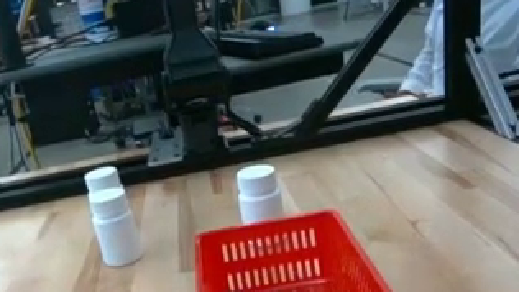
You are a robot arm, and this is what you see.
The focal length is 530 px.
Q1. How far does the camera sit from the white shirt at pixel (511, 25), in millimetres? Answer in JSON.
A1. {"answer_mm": 888}

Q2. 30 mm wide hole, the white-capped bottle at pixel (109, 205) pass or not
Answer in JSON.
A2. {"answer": false}

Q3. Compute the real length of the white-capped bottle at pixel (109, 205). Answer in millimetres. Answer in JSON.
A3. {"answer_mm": 78}

